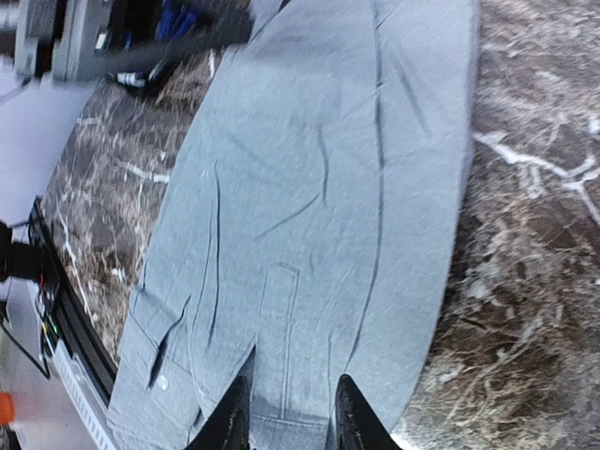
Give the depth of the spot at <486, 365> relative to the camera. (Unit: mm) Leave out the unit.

144

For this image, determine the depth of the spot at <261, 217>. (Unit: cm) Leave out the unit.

22.7

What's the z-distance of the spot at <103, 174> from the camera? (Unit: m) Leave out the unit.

0.383

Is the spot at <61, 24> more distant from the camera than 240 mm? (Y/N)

N.

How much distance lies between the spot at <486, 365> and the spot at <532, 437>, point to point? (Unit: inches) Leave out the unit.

2.2

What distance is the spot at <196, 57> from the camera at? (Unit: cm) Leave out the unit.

34.2

